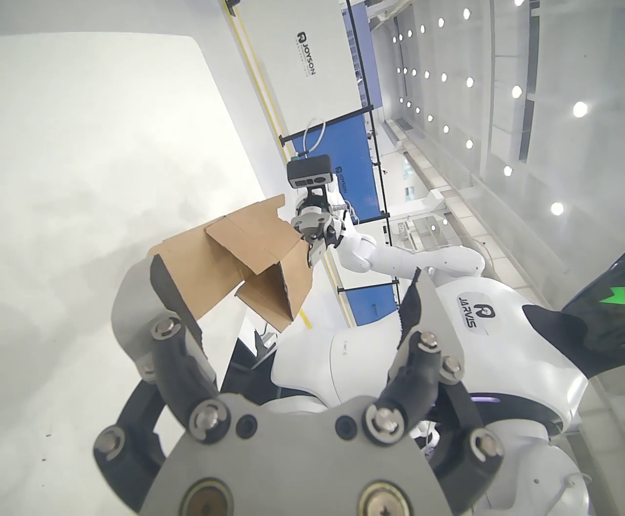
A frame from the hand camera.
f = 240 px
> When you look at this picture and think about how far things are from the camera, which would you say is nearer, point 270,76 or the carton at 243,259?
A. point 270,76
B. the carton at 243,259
B.
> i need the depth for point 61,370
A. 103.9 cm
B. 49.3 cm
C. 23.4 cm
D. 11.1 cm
C.
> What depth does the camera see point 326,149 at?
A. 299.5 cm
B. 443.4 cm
A.
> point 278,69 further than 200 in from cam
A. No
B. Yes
A.
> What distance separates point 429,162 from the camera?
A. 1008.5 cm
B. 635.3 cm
B.
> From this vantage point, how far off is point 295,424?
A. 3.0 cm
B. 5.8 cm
B.
